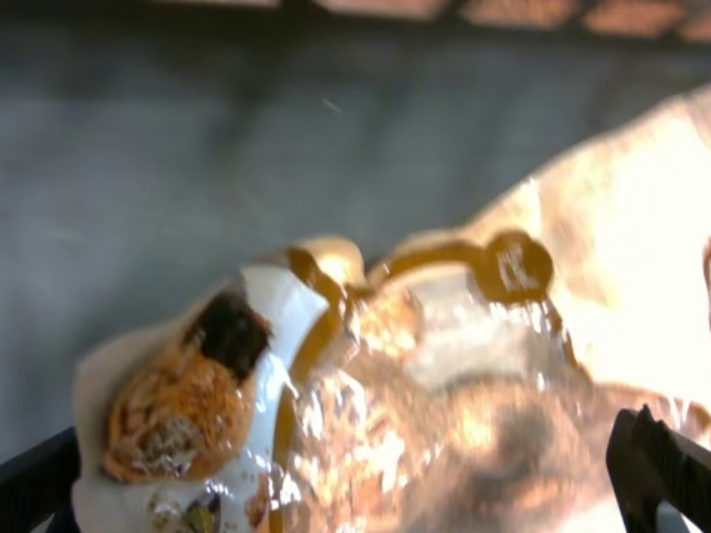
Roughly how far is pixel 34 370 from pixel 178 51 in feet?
0.269

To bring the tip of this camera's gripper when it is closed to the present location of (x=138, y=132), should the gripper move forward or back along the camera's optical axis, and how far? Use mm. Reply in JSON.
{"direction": "forward", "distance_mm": 20}

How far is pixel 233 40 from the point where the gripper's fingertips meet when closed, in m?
0.101

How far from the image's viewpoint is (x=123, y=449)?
8.0cm

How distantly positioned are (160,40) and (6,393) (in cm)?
8.8

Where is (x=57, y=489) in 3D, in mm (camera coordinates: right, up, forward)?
(-47, -35, 76)

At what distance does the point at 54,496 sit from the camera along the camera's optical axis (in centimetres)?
7.6

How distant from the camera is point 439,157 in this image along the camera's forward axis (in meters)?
0.142

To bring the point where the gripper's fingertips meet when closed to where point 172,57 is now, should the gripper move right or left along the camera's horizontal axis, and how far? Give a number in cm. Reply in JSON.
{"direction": "left", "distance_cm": 4.6}

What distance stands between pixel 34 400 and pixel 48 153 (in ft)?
0.184

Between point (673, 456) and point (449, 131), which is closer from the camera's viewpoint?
point (673, 456)

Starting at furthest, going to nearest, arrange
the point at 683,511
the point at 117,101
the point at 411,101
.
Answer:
the point at 411,101, the point at 117,101, the point at 683,511

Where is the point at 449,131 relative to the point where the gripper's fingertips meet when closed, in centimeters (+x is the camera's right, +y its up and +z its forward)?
(2.6, 7.5, 4.8)

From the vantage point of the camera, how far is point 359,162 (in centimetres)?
13.5

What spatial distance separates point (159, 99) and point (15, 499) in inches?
3.46

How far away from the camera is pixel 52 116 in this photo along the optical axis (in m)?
0.110

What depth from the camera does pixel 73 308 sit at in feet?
0.364

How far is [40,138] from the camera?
11.0 cm

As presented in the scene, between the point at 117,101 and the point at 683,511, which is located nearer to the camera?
the point at 683,511

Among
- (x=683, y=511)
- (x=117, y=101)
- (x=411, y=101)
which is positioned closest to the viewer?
(x=683, y=511)

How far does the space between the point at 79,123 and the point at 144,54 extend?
0.074 feet

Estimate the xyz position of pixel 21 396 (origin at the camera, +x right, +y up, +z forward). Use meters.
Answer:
(-0.074, -0.029, 0.108)

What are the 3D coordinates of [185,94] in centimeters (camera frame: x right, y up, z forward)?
(-4.2, 4.2, 11.9)

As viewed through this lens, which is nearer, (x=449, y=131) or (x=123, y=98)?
(x=123, y=98)

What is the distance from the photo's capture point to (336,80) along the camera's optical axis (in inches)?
5.20

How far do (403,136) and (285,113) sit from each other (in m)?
0.034

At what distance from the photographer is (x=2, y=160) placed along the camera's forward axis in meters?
0.107
